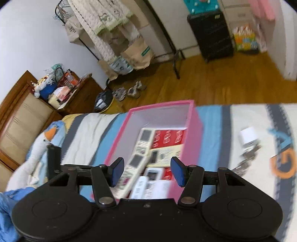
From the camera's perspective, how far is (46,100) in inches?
40.60

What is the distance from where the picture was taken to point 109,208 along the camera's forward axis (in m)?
0.052

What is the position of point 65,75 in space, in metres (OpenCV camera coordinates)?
(-0.787, -0.512, 1.088)

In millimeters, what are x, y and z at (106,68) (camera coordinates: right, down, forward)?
(-511, -758, 1576)

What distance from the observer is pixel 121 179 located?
0.351 metres

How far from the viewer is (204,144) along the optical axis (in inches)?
13.30

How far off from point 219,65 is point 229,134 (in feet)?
3.726

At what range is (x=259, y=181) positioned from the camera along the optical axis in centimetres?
20.5

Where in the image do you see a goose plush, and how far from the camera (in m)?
(46, 137), 0.790 m

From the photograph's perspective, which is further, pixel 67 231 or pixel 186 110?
pixel 186 110

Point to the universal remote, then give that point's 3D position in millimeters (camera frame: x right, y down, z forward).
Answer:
(133,167), at (-38, 104, 360)

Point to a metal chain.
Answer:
[249, 154]

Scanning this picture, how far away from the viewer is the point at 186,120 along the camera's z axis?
370 mm

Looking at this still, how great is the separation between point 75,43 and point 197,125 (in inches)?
70.16

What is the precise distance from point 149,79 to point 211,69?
72.3 centimetres

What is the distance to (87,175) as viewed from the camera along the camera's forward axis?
84 mm

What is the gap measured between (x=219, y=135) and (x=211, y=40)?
1.163 metres

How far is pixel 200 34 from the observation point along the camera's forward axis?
991 mm

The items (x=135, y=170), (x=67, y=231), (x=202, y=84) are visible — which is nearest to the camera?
(x=67, y=231)

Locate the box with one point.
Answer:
(192, 130)

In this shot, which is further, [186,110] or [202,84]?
[202,84]
